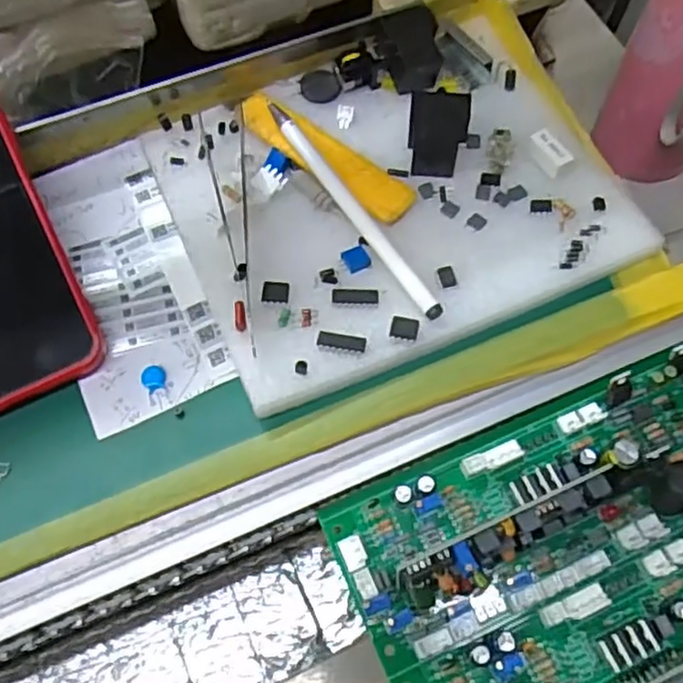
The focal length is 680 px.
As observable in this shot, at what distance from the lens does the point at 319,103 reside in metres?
0.332

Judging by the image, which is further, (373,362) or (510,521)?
(373,362)

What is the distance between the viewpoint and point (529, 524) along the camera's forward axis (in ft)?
0.769

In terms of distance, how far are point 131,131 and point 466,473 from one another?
0.728 feet

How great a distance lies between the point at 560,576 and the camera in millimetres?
253

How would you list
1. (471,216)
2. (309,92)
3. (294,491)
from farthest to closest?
1. (309,92)
2. (471,216)
3. (294,491)

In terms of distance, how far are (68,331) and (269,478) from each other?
100mm

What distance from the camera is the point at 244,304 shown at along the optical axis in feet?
0.905

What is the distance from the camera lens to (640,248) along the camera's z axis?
0.947 feet

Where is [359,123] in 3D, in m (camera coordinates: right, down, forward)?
(0.009, -0.106, 0.330)

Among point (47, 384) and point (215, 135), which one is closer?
point (47, 384)

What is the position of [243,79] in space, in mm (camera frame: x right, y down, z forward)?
(-48, -129, 336)

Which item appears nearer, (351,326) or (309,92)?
(351,326)

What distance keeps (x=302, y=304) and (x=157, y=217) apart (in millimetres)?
89

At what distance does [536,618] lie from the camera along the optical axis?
0.248 m

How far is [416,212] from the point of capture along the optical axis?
0.303 meters

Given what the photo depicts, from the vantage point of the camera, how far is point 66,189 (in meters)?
0.322

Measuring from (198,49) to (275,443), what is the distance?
0.271 m

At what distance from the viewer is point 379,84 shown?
1.097ft

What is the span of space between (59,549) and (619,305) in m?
0.240

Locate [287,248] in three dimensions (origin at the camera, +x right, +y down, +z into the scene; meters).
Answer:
(-0.023, -0.040, 0.293)

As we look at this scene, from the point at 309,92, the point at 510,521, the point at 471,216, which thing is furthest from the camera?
the point at 309,92

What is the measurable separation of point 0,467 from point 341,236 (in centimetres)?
16.6
